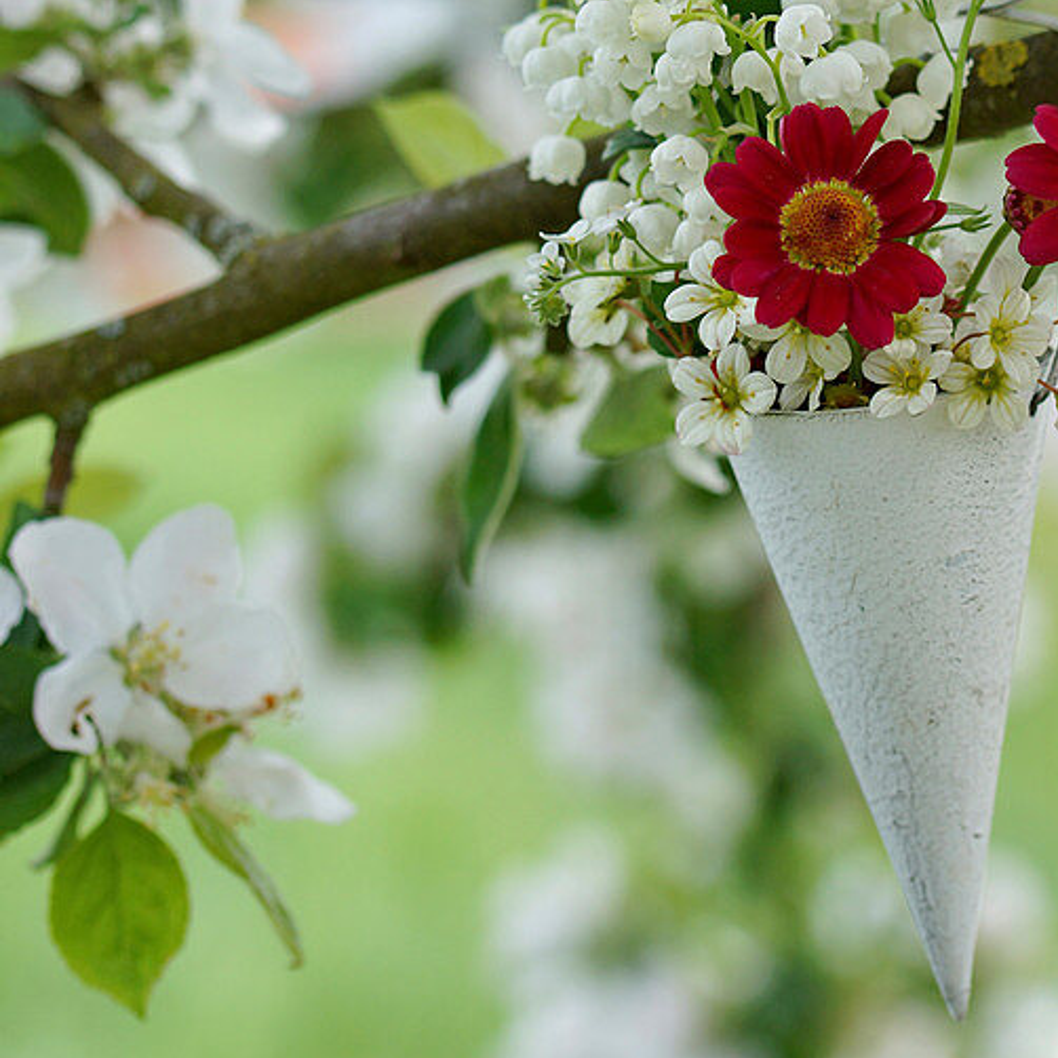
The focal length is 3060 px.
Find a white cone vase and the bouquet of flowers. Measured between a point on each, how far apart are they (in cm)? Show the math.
White cone vase: at (907, 627), depth ≈ 47.5 cm
Bouquet of flowers: at (854, 247), depth ≈ 44.9 cm
Difference in the image plane ≈ 6.0 cm
Depth difference = 47.5 − 44.9 = 2.6 cm
Distance = √(difference in the image plane² + depth difference²) = √(6.0² + 2.6²) = 6.5 cm
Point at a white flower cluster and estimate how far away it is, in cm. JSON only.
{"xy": [745, 72], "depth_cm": 47.0}
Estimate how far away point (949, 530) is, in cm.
47.1
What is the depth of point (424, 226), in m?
0.530
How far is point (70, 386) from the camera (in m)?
0.552
